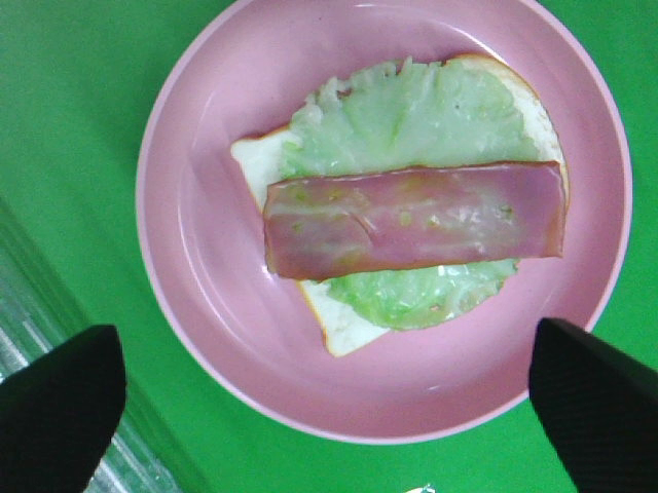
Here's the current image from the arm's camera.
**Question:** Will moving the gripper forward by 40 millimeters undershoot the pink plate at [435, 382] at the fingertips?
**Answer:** Yes

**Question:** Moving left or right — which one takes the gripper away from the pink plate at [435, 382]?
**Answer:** left

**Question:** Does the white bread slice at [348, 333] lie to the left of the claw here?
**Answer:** No

